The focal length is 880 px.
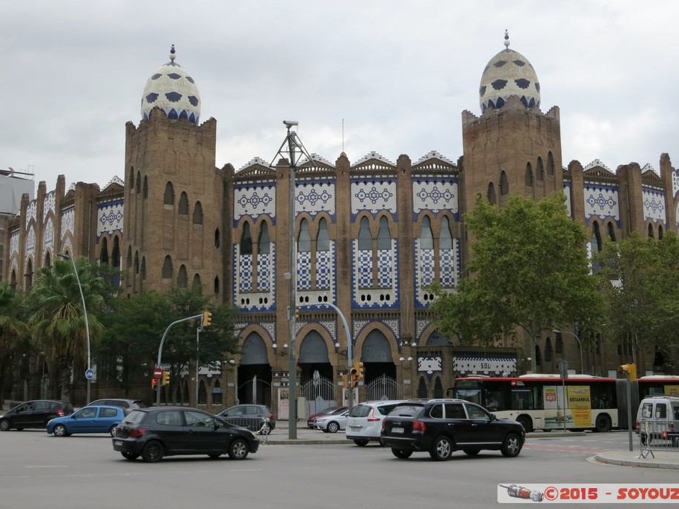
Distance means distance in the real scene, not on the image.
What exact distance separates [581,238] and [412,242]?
13.7 m

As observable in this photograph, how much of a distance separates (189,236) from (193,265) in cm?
171

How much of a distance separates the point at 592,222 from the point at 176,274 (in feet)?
80.3

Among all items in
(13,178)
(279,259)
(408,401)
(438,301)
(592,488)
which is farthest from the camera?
(13,178)

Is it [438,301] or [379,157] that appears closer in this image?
[438,301]

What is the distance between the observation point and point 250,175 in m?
53.5

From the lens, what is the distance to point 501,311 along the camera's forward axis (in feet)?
131

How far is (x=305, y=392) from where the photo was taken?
48700 mm

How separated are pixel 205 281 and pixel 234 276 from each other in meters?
2.75

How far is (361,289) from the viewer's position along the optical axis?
51.2 metres

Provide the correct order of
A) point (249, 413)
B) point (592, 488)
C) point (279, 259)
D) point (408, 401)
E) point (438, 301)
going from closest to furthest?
1. point (592, 488)
2. point (408, 401)
3. point (249, 413)
4. point (438, 301)
5. point (279, 259)

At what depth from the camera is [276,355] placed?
166 feet

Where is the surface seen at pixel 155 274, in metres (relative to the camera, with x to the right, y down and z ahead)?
(-10.16, 1.09, 48.91)

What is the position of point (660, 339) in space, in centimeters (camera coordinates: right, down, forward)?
(1614, 426, 4430)

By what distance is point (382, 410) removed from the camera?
25930 millimetres

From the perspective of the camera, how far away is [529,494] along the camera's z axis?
464 inches

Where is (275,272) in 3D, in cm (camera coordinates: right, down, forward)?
(-376, 107, 5174)

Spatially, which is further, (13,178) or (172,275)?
(13,178)

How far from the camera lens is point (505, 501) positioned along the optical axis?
1201 cm

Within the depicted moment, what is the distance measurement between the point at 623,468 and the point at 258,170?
38.2m

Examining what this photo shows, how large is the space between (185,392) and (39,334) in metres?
9.66

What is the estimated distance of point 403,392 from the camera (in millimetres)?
47573

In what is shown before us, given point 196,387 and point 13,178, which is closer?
point 196,387
